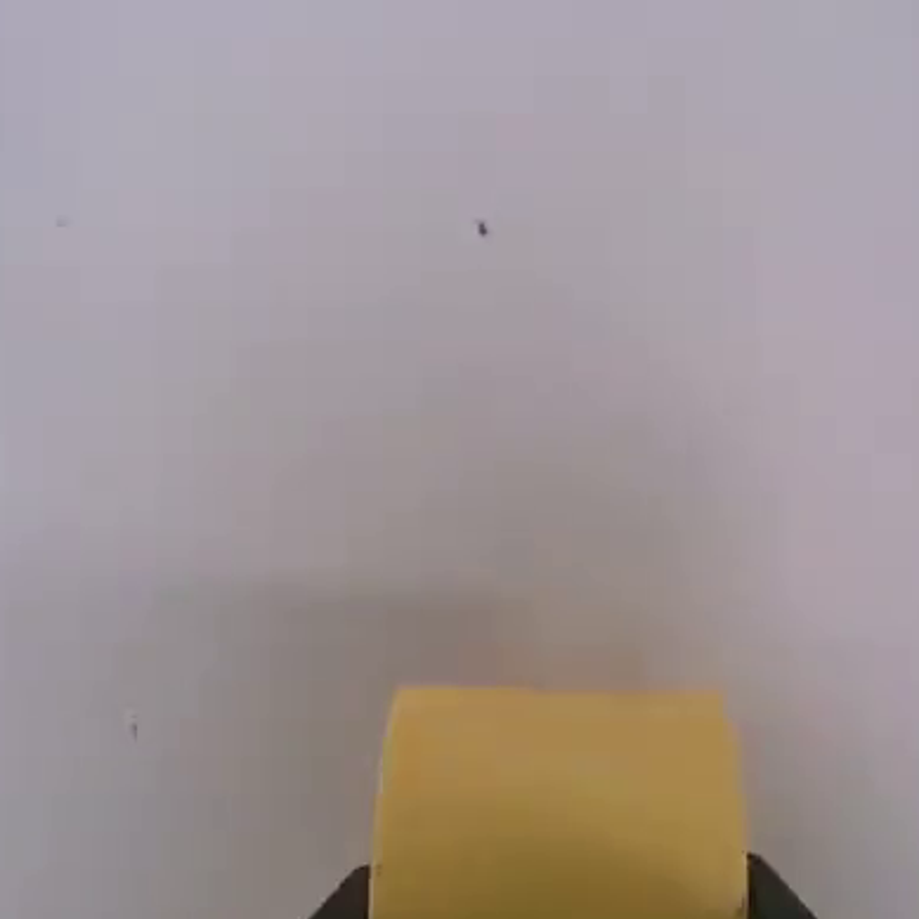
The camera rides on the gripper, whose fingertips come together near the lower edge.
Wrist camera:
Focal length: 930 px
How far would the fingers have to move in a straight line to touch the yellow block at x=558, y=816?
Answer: 0.8 inches
